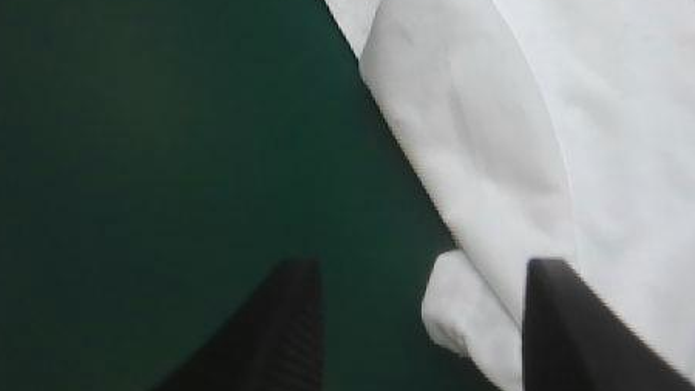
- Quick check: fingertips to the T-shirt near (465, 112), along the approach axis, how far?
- 20.8 cm
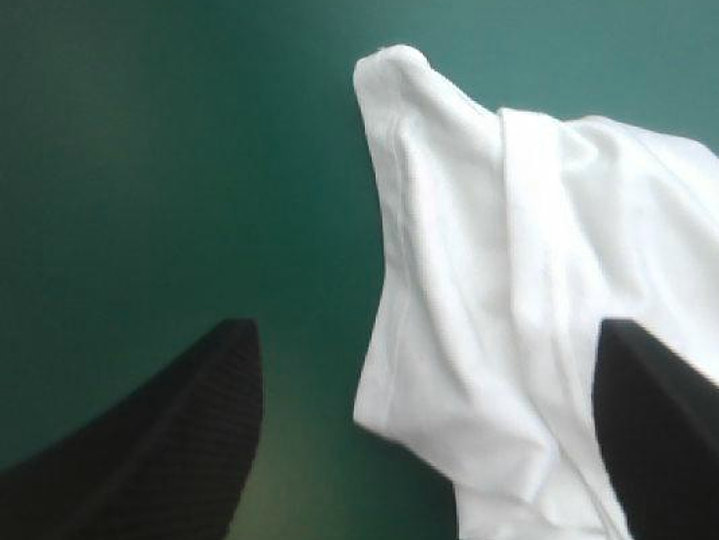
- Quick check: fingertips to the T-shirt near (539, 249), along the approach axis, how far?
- 16.0 cm
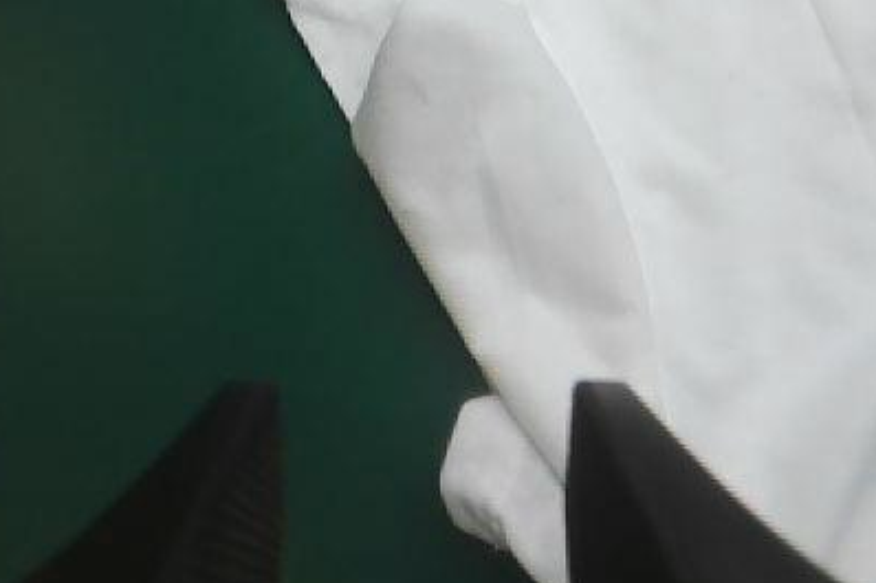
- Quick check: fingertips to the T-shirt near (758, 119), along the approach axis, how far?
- 22.6 cm
